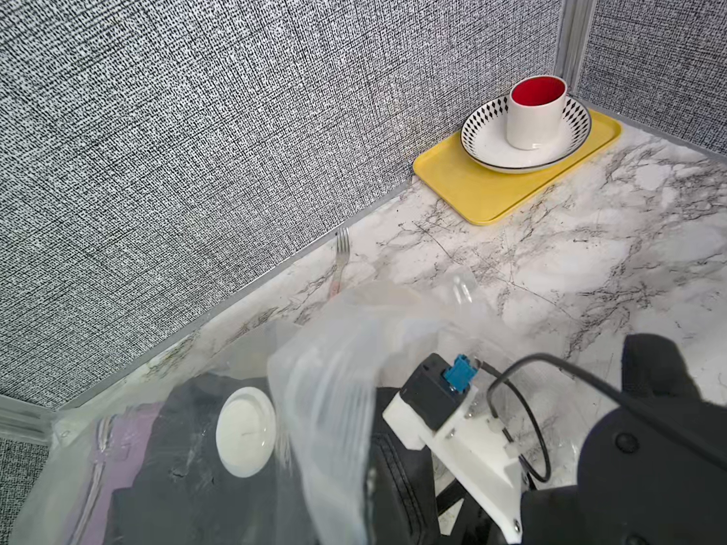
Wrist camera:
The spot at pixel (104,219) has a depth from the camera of 46.1 cm.
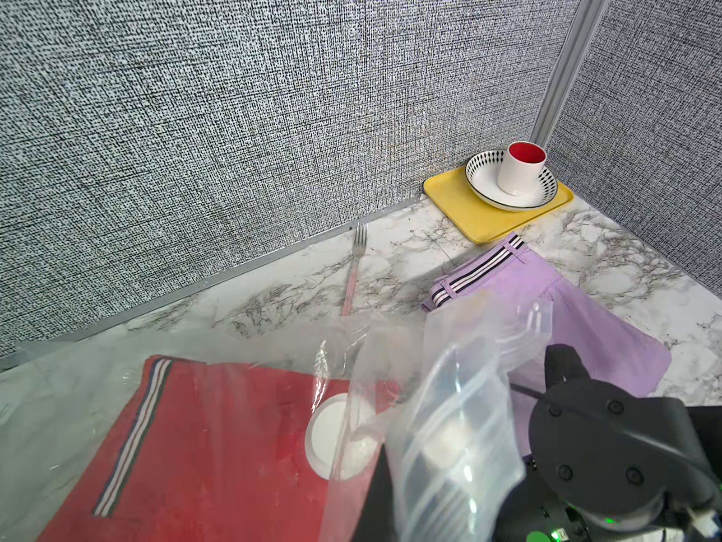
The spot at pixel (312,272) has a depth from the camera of 55.3 cm.
